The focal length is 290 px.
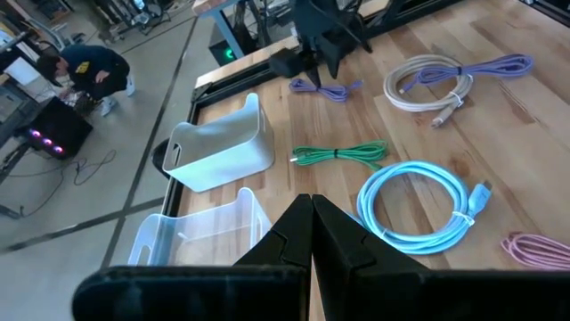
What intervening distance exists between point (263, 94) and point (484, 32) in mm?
464

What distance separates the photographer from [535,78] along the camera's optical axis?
0.425 m

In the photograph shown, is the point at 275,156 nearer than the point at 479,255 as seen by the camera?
No

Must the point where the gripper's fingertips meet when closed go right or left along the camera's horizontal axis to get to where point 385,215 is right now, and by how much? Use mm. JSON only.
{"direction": "right", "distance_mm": 121}

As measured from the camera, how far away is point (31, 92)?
11.081ft

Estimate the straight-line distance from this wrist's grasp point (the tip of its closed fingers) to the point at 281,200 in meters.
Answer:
0.365

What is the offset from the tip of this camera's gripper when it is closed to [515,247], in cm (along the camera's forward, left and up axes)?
(18.6, -22.7, -6.8)

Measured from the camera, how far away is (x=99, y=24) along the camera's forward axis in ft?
15.499

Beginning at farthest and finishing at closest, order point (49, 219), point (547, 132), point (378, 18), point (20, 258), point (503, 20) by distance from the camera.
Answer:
1. point (49, 219)
2. point (20, 258)
3. point (378, 18)
4. point (503, 20)
5. point (547, 132)

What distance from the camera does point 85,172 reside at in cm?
279.6

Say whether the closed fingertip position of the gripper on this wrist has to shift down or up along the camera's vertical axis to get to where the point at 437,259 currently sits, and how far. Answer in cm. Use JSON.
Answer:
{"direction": "down", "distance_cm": 9.1}

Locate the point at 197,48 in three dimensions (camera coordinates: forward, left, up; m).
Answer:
(3.812, 1.192, 1.519)

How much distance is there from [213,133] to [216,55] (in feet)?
6.327

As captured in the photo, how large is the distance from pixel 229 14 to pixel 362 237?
2.414 meters

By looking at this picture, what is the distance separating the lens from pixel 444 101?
44.1cm

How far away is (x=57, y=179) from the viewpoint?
2.933 m

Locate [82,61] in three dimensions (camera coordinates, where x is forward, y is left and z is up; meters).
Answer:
(3.326, 2.387, 1.189)

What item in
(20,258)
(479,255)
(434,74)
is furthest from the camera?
(20,258)

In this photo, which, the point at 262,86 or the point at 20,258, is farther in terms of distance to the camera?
the point at 20,258

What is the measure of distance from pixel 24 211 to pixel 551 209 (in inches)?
148.28

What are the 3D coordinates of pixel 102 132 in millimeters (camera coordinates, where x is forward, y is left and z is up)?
(3245, 2090, 348)

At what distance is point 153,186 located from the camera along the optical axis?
7.192 feet

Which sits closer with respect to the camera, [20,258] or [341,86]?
[341,86]

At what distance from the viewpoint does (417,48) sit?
578mm

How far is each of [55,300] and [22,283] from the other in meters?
0.491

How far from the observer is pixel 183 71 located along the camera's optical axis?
11.384 feet

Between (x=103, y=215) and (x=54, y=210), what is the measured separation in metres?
0.753
